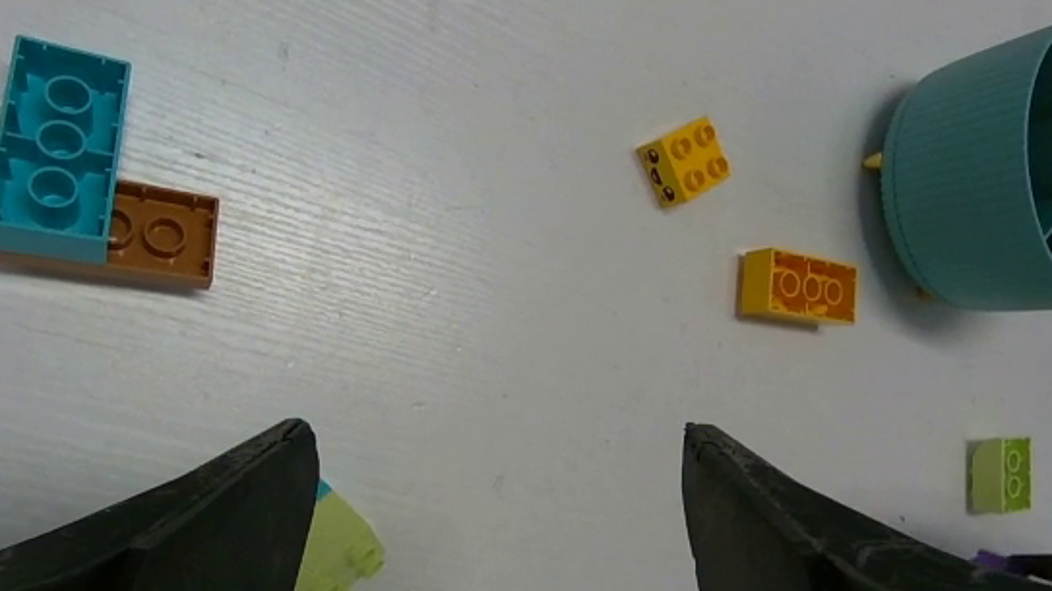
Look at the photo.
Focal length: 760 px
Input: If this photo were printed on clear film and viewed from the front, would the orange lego seen at [791, 287] be on the right or left of the cyan lego seen at [62, 113]?
Output: right
Input: If you trim the photo inward from its left edge, which gets cut off first, the small orange plastic brick seen at [686, 163] or the cyan lego seen at [62, 113]?
Output: the cyan lego
Input: If this image loads line by line from the bottom up, which of the orange lego seen at [791, 287] or the cyan lego seen at [62, 113] appears on screen first?
Output: the orange lego
